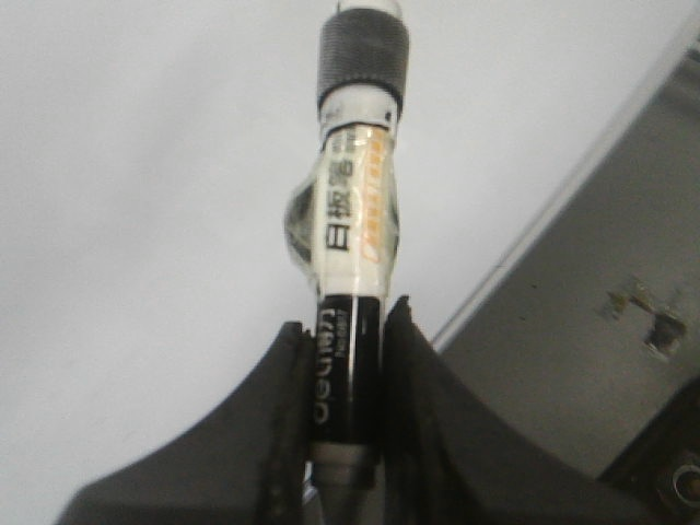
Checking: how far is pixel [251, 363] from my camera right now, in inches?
Close to 14.6 inches.
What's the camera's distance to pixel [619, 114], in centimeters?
The depth is 42.3 centimeters.
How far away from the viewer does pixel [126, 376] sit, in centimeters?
I'd estimate 33.4 centimeters.
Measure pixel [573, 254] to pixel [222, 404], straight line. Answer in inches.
Just about 44.3 inches.
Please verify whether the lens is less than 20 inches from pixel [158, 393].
Yes.
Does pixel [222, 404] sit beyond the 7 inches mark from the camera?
No.
